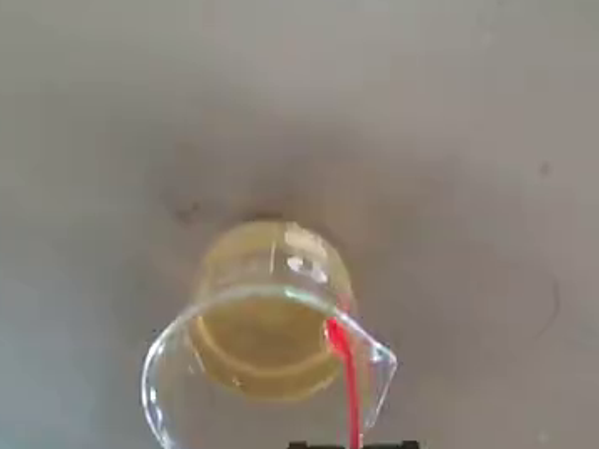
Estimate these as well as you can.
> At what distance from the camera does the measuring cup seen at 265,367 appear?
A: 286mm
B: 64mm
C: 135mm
A: 286mm
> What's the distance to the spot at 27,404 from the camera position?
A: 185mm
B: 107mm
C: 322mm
C: 322mm
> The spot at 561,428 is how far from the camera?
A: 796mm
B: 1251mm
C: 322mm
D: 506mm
C: 322mm
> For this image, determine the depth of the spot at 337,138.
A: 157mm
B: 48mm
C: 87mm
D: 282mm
D: 282mm
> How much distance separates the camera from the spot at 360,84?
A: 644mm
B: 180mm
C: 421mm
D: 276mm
D: 276mm
